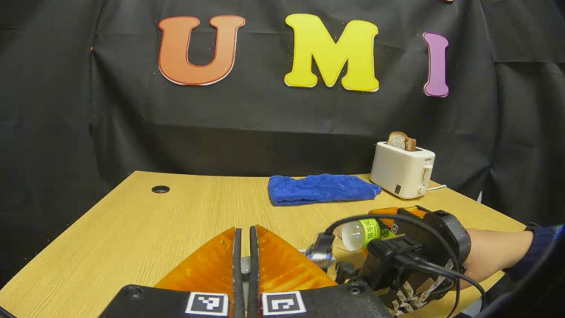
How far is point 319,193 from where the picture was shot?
0.63m

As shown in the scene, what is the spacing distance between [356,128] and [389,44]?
1.250 feet

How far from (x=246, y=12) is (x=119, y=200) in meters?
0.80

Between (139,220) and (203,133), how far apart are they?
0.40 metres

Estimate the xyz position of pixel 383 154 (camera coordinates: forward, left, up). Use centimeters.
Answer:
(72.7, -33.5, 0.8)

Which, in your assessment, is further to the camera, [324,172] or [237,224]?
[324,172]

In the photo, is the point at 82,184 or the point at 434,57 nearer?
the point at 82,184

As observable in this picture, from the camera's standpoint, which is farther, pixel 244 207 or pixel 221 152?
pixel 221 152

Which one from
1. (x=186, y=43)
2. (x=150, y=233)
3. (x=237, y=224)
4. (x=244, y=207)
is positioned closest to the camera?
(x=150, y=233)

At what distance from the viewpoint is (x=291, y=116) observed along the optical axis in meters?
0.75

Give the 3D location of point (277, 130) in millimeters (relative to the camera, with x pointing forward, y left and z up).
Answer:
(759, 15, 102)

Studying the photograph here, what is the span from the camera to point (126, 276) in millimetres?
263

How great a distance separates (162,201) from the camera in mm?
539

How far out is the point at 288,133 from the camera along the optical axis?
0.76 metres

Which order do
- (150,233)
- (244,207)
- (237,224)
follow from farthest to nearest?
(244,207) > (237,224) > (150,233)

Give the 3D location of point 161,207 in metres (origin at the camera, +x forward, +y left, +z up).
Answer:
(0.509, 0.285, -0.143)

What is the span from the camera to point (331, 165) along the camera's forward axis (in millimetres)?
812

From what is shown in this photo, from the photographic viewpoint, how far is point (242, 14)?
674mm

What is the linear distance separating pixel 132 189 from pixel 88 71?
0.53 metres

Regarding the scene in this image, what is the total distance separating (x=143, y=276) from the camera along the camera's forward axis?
27.7 cm

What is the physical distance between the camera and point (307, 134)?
0.77 meters

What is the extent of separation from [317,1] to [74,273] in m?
1.07

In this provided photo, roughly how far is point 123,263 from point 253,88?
656 millimetres
